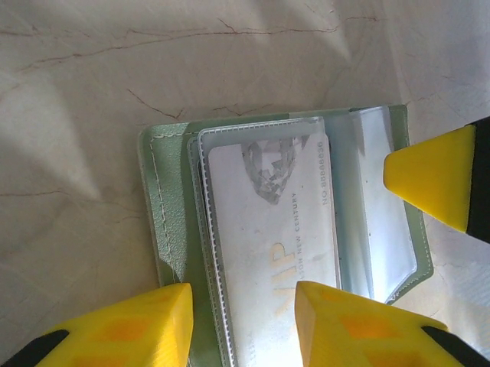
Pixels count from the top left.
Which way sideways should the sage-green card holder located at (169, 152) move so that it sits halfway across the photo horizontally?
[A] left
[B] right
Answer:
[B] right
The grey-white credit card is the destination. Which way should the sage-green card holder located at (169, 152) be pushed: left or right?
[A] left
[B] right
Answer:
[B] right
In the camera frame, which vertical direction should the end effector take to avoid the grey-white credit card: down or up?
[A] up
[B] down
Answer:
[B] down
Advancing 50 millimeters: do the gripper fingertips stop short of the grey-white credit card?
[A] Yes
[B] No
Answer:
[B] No
